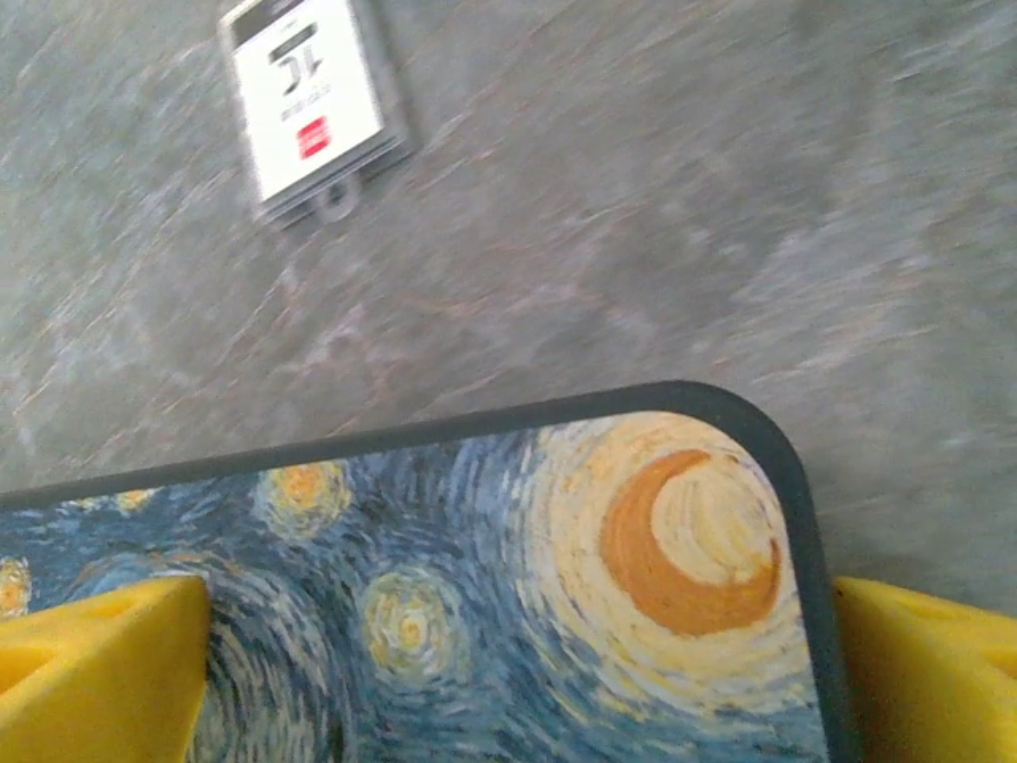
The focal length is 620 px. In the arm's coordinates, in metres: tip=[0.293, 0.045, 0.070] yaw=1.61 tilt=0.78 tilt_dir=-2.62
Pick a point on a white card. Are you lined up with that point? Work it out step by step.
White card: at (309, 99)
Spot straight below the gripper: (517, 610)
Error right in the picture ≈ -0.091 m
Error up in the picture ≈ 0.144 m
Picture right, in the arm's axes = (cos(yaw), sin(yaw)) = (cos(1.61), sin(1.61)) = (-0.039, 0.999)
Picture up, in the arm's axes = (-sin(yaw), cos(yaw)) = (-0.999, -0.039)
Move = error right · picture right + error up · picture up = -0.091 · (-0.039, 0.999) + 0.144 · (-0.999, -0.039) = (-0.140, -0.097) m
Goal = tip + move = (0.293, 0.045) + (-0.140, -0.097) = (0.153, -0.052) m
Distance to move = √((-0.140)² + (-0.097)²) = 0.170 m
Lined up (within 0.02 m)? 0.170 ≥ 0.02, so no
